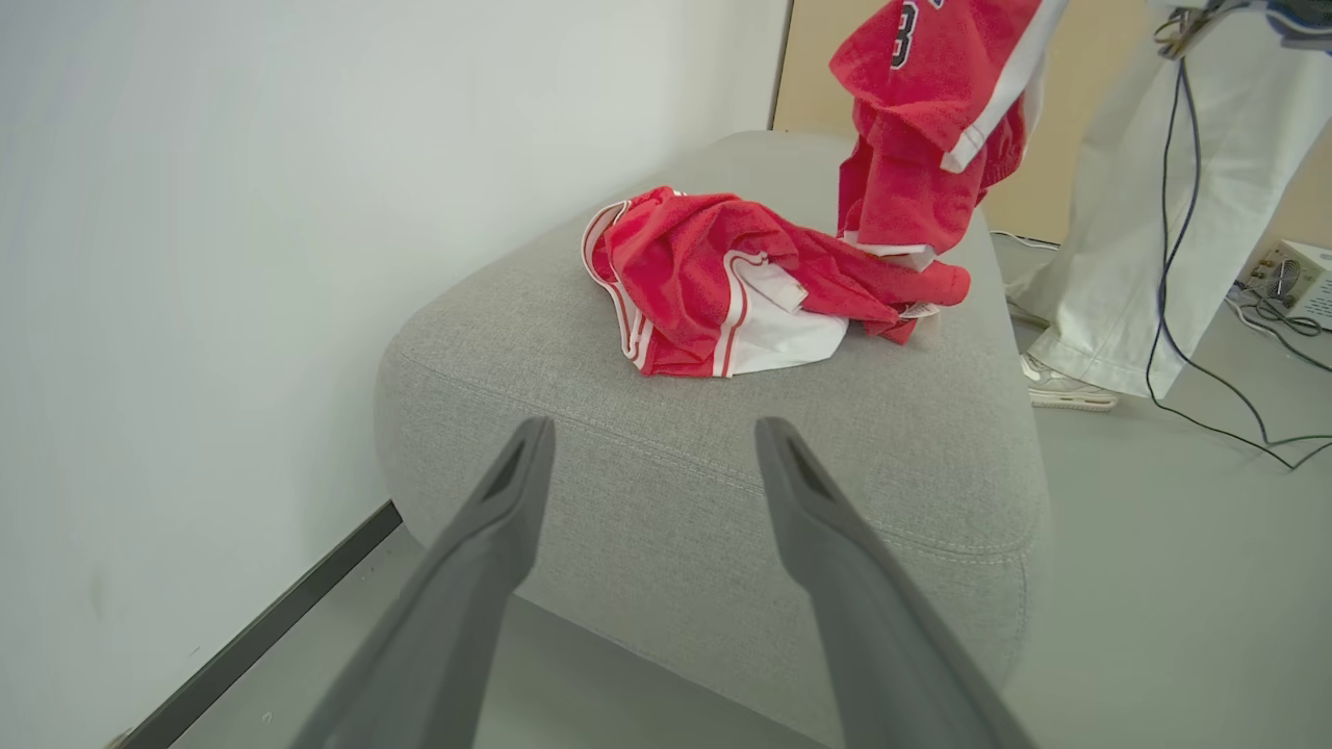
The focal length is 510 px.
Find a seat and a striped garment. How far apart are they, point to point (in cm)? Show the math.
Seat: at (675, 500), depth ≈ 35.5 cm
Striped garment: at (718, 290), depth ≈ 35.2 cm
Gap across the image ≈ 14.9 cm
Depth gap = 35.5 - 35.2 = 0.3 cm
Straight-line distance = √(gap across the image² + depth gap²) = √(14.9² + 0.3²) = 14.9 cm
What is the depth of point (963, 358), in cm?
42.3
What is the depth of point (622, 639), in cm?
44.2
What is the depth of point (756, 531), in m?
0.338
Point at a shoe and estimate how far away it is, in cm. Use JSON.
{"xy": [1060, 384], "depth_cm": 97.5}
